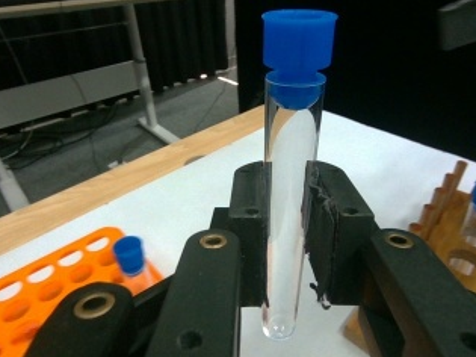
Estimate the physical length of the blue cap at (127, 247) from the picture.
0.021 m
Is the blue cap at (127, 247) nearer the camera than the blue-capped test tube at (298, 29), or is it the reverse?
The blue-capped test tube
